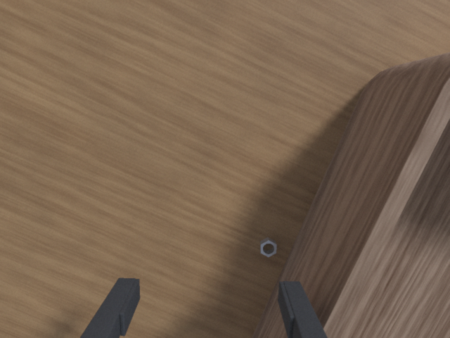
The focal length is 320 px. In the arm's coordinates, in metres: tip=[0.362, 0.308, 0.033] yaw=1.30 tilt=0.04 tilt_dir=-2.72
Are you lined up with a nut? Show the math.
Nut: at (270, 251)
Going straight down, the gripper lands at: (215, 239)
Error right in the picture ≈ 0.034 m
Error up in the picture ≈ -0.006 m
Picture right, in the arm's axes = (cos(yaw), sin(yaw)) = (cos(1.30), sin(1.30)) = (0.267, 0.964)
Picture up, in the arm's axes = (-sin(yaw), cos(yaw)) = (-0.964, 0.267)
Move = error right * picture right + error up * picture up = 0.034 * (0.267, 0.964) + (-0.006) * (-0.964, 0.267) = (0.015, 0.031) m
Goal = tip + move = (0.362, 0.308) + (0.015, 0.031) = (0.377, 0.339) m
Length of the move = sqrt(0.015^2 + 0.031^2) = 0.034 m
Lined up (within 0.02 m)? 0.034 >= 0.02, so no
